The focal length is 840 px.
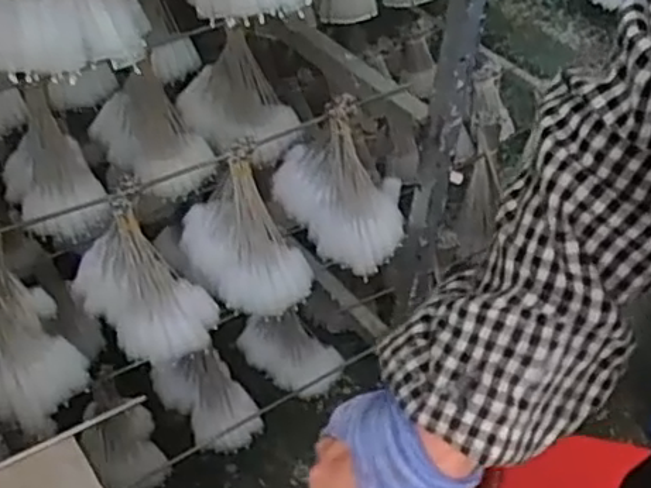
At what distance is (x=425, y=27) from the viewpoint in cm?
189.2

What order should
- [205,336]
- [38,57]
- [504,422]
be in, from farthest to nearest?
[205,336] → [38,57] → [504,422]

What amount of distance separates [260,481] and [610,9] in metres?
1.682

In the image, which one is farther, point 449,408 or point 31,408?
point 31,408

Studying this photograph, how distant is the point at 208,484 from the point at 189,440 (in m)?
0.085

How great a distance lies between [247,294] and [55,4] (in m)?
0.471

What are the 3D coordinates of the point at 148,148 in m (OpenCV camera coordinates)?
(-0.230, -0.124, 1.088)

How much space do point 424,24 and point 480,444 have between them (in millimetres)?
1587

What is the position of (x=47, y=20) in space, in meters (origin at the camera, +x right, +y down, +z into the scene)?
(-0.194, -0.156, 0.583)

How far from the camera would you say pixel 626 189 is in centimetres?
40.4

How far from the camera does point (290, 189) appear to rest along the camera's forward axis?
108.6 centimetres

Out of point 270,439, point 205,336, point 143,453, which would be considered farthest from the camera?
point 270,439

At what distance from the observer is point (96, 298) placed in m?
0.944

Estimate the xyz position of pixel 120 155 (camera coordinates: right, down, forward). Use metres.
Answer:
(-0.273, -0.118, 1.115)

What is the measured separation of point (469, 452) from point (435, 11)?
5.183ft

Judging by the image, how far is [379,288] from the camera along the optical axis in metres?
1.291

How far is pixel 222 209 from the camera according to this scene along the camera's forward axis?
1.020 meters

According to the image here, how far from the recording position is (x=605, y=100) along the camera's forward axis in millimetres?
397

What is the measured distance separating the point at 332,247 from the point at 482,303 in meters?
0.604

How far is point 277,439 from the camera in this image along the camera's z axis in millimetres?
1445

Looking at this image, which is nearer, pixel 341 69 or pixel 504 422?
pixel 504 422

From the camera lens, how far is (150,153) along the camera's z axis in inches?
42.80

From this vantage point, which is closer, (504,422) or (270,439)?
(504,422)
